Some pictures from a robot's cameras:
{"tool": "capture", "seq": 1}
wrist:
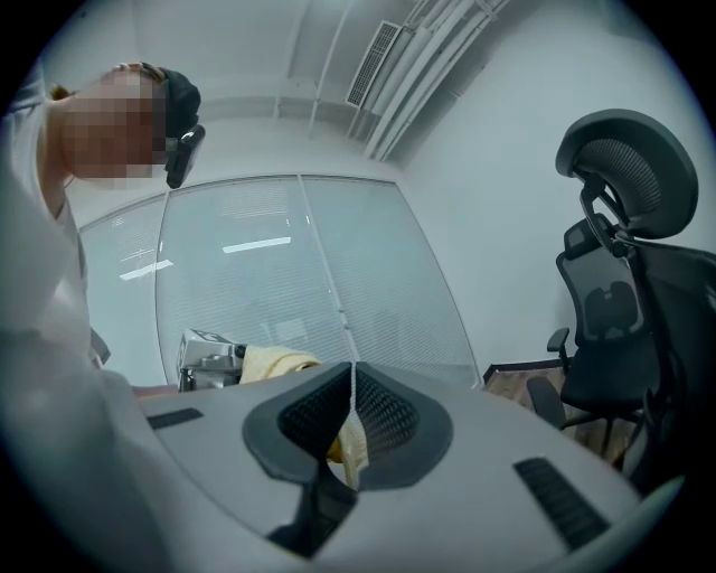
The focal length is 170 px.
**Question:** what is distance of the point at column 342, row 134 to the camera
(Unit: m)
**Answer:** 1.83 metres

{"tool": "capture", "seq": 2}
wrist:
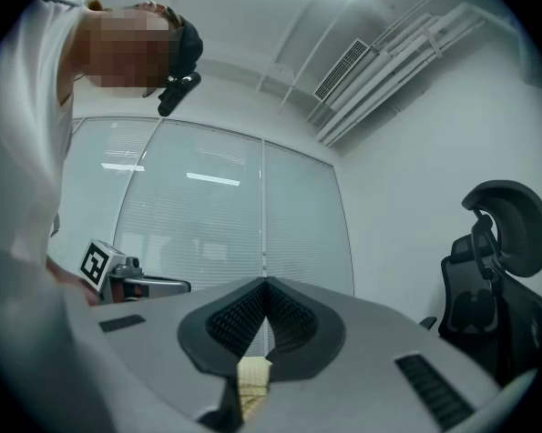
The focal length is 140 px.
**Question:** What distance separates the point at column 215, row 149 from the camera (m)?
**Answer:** 1.17 metres

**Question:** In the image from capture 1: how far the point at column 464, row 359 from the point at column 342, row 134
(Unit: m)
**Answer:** 2.98 metres

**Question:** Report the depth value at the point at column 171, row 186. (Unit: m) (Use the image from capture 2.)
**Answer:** 0.91 metres

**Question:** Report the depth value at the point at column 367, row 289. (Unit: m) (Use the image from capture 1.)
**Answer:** 1.19 metres

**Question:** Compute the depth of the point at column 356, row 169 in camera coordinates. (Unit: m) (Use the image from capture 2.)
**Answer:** 1.76 metres

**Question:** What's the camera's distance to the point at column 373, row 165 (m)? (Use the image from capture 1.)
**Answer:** 1.78 metres

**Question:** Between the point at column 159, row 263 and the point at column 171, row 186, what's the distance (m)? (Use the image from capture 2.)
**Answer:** 0.57 metres

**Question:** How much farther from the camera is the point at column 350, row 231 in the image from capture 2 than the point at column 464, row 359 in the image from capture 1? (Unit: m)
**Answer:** 0.31 metres

